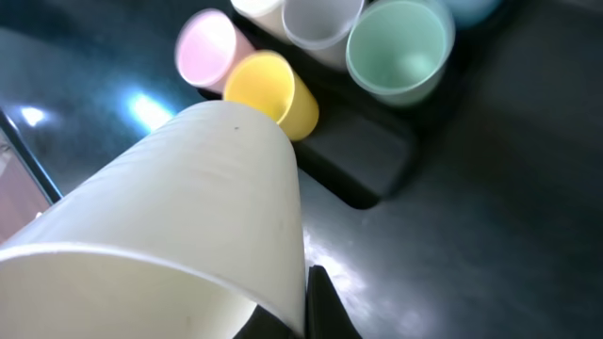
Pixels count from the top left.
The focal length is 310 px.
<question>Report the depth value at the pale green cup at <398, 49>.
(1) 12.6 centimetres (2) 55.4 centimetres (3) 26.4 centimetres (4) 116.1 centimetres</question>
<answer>(3) 26.4 centimetres</answer>
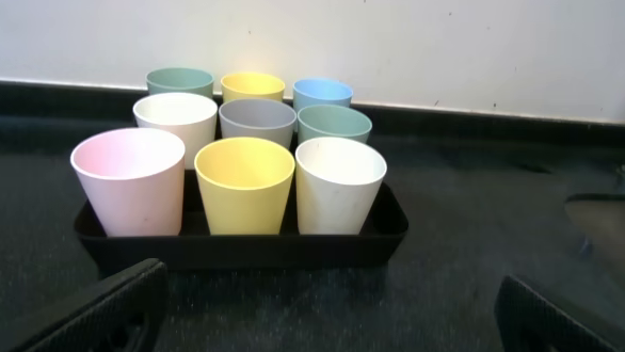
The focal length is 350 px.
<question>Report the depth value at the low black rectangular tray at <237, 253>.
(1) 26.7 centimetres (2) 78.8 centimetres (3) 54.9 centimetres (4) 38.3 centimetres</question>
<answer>(1) 26.7 centimetres</answer>
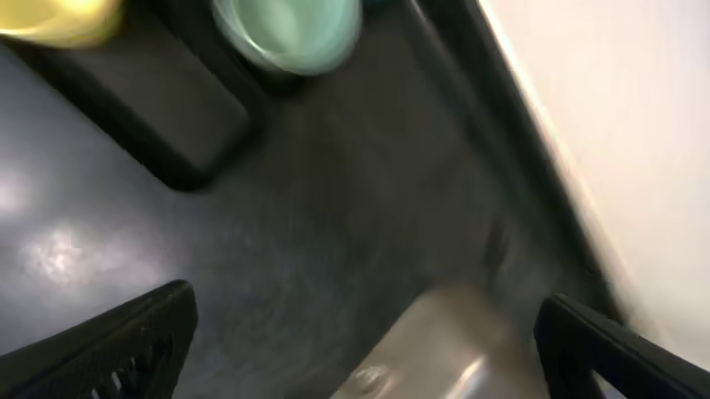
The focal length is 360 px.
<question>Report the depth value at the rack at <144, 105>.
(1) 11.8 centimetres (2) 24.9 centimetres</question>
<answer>(2) 24.9 centimetres</answer>
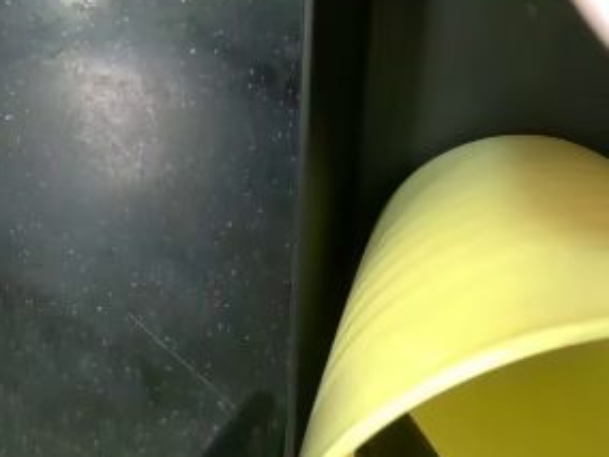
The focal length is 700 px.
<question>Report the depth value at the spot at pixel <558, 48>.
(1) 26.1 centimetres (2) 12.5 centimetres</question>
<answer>(2) 12.5 centimetres</answer>
